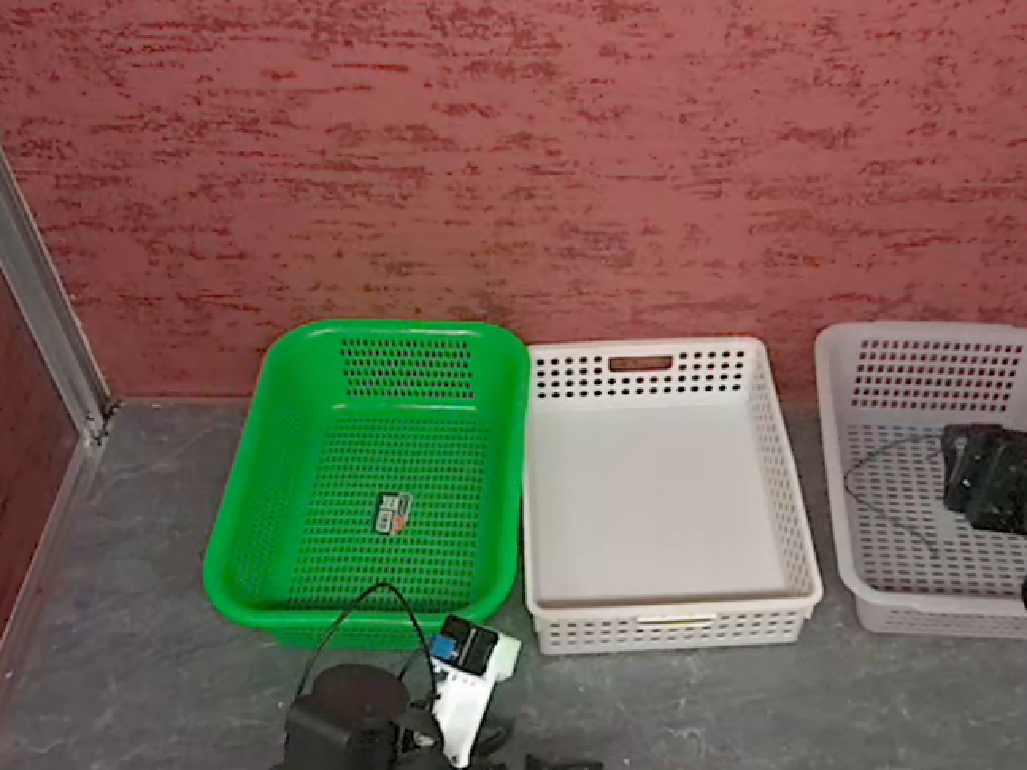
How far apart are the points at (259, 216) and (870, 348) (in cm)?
62.5
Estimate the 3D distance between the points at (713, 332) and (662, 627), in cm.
35.7
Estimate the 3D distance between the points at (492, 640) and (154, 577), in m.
0.493
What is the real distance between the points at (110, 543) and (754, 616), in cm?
63.6
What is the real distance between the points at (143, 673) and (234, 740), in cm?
11.4
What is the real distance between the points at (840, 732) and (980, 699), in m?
0.134
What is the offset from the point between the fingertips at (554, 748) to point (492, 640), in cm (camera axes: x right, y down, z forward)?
-3.8, -8.7, -7.9
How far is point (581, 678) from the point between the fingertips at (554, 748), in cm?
19.4
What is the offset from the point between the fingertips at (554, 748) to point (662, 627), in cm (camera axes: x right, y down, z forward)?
9.0, -7.0, 18.0
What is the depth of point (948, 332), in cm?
119.8
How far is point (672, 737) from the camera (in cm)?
99.3
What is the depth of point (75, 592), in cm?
109.0
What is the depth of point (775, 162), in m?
1.044
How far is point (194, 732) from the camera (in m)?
0.994
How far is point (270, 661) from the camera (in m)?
1.040
